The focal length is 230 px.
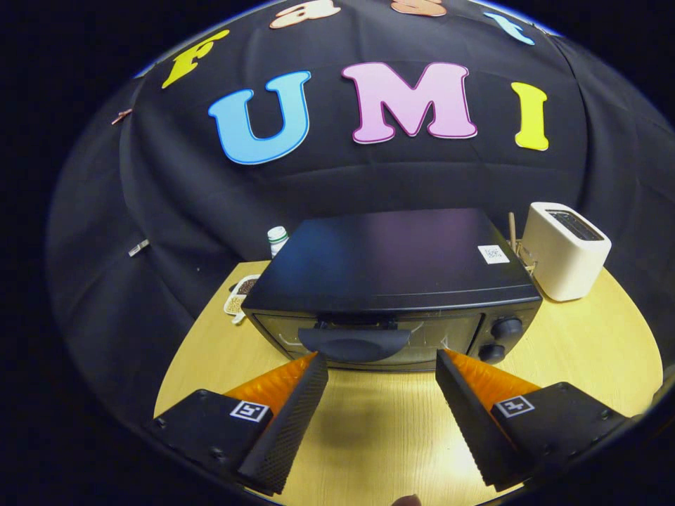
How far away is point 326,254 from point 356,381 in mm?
220

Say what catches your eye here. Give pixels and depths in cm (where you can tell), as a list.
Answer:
- white bottle (278, 239)
- light wooden table (377, 429): 21.5 cm
- white pop-up toaster (564, 254): 25.1 cm
- black toaster oven (390, 281): 21.6 cm
- small white sticker (493, 254): 21.1 cm

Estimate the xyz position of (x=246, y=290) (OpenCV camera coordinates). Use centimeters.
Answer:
(-23.2, 10.3, 54.1)

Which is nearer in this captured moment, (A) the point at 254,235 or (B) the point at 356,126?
(B) the point at 356,126

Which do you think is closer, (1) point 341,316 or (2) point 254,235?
(1) point 341,316

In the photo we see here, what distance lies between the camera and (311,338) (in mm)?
194

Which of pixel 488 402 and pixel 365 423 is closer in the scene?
pixel 488 402

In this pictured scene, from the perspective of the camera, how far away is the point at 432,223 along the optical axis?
29.9 centimetres

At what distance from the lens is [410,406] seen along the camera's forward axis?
235 millimetres

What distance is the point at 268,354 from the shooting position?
1.228 ft

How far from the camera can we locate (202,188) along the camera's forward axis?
0.674 m

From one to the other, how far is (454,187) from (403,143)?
0.233 meters

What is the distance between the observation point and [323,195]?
2.362 feet

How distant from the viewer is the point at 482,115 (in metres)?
0.486

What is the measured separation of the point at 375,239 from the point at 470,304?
158mm

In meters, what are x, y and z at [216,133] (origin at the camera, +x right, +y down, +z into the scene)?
(-0.437, -0.458, 0.596)

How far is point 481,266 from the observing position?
20.0cm

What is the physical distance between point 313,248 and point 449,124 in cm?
60.4
